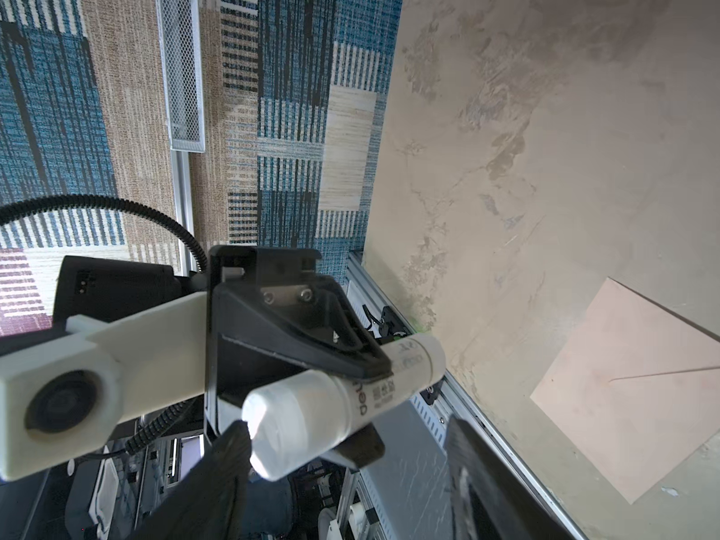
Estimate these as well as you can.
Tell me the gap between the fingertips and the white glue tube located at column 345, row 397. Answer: 13 mm
